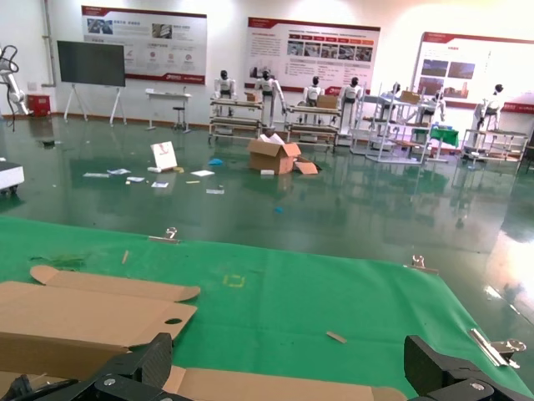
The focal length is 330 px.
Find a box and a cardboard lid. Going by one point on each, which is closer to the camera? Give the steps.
Box: pixel (268, 156), depth ~ 425.5 cm
Cardboard lid: pixel (48, 276), depth ~ 58.5 cm
Comparison: 58.5 < 425.5
Closer to the camera: cardboard lid
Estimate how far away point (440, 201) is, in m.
3.904
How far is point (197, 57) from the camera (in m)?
5.653
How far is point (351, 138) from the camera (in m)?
5.815
